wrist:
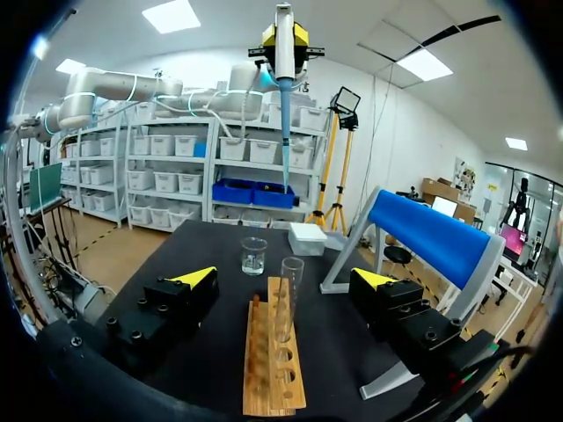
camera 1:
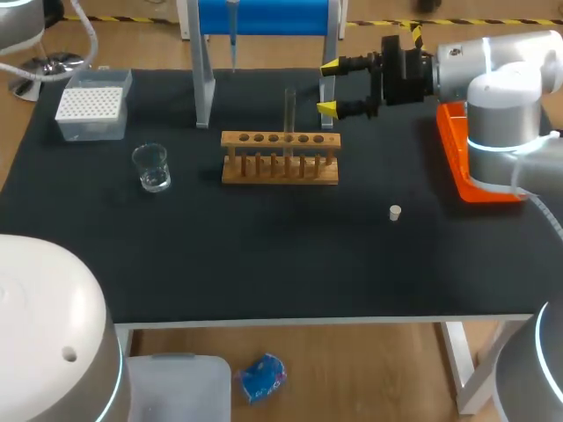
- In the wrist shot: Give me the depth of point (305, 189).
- 8.1 ft.
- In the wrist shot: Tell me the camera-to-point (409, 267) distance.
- Somewhere near 6.5 ft.
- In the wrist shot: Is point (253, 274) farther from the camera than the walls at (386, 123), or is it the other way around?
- The walls at (386, 123) is the farther one.
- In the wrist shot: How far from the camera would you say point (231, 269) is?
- It's 1.5 ft away.
